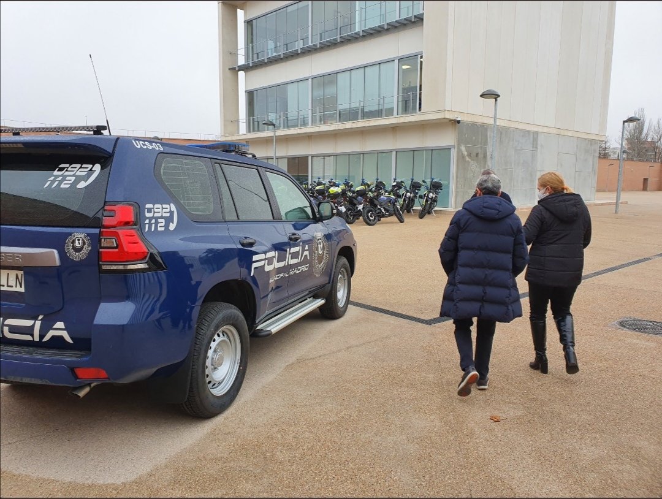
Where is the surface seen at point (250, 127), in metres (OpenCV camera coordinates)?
(-5.27, -7.99, 32.88)

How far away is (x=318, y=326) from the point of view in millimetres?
5711

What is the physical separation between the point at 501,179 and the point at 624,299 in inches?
648

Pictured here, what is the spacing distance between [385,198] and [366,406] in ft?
44.3

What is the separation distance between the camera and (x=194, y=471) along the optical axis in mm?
2816

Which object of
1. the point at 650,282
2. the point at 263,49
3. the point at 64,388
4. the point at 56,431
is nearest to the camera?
the point at 56,431

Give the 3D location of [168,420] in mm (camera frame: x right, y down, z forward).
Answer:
(-1096, 1154, 3400)

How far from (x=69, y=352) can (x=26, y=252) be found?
602mm

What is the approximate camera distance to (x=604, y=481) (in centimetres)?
281

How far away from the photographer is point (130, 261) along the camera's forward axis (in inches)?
108

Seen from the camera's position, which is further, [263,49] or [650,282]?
[263,49]

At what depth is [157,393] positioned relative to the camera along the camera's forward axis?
3.12 metres

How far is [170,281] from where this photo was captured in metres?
2.88

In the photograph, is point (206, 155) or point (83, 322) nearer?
point (83, 322)

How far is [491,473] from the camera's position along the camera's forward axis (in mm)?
2859

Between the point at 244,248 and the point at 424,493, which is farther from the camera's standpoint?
the point at 244,248

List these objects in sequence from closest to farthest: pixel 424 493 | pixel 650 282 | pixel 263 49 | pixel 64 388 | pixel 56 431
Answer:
pixel 424 493, pixel 56 431, pixel 64 388, pixel 650 282, pixel 263 49

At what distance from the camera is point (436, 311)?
254 inches

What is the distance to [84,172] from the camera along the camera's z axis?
2.90 metres

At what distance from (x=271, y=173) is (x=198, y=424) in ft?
7.88

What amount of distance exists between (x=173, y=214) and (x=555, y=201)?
3087mm

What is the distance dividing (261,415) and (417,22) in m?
22.2

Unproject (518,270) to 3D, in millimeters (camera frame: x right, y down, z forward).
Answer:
(1422, 161, 3820)
